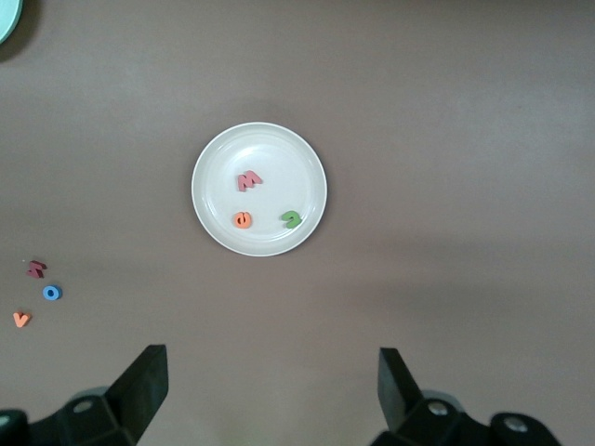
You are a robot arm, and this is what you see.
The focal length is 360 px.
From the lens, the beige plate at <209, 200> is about 547mm away.
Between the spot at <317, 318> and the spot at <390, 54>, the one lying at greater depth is the spot at <317, 318>.
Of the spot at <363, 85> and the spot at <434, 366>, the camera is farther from the spot at <434, 366>.
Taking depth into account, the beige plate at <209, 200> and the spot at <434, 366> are 468mm apart.
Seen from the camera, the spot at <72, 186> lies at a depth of 552mm.
